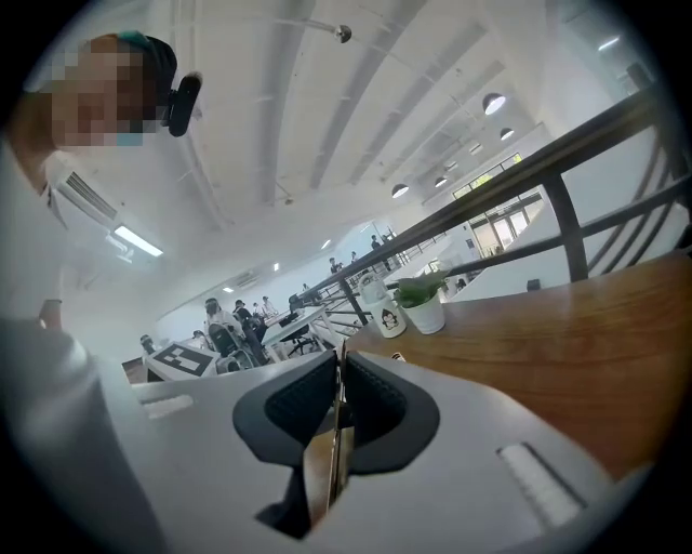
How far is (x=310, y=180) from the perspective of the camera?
154.74 inches

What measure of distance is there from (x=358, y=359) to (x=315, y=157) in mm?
4208

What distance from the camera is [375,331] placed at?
591 mm

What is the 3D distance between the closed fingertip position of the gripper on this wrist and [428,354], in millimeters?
325

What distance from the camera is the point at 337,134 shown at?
2.83 m

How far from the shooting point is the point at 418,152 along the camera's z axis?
161.08 inches

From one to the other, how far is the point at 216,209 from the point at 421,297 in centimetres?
380.5

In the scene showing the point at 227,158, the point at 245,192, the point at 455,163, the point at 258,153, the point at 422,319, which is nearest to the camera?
the point at 422,319

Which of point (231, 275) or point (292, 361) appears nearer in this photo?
point (292, 361)

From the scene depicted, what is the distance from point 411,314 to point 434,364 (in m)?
0.14

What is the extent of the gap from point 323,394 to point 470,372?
0.925 ft

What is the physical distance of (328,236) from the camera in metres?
4.39

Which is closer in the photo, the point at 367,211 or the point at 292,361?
the point at 292,361

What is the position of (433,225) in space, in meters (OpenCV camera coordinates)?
(0.326, -0.164, 0.541)

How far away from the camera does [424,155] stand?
163.13 inches

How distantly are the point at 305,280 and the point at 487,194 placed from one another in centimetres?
421.1

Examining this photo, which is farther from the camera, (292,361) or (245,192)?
(245,192)

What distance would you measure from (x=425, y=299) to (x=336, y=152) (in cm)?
415.9

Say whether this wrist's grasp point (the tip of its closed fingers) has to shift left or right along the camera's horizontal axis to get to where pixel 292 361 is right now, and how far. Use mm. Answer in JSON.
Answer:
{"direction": "left", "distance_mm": 23}

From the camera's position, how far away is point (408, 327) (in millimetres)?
492

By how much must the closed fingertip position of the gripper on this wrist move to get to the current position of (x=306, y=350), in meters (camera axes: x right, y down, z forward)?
(-0.710, 1.489, 2.837)

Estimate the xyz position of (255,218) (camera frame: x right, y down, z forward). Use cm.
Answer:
(-220.5, -132.3, 371.4)

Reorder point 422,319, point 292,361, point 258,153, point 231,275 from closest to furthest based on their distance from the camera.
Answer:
1. point 292,361
2. point 422,319
3. point 258,153
4. point 231,275

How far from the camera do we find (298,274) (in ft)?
13.91

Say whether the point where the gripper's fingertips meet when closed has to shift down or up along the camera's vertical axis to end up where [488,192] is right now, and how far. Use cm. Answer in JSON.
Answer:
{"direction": "up", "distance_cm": 27.5}

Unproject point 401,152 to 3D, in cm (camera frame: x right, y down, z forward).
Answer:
(170.4, -347.5, 401.5)

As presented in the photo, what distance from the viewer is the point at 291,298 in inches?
135.47
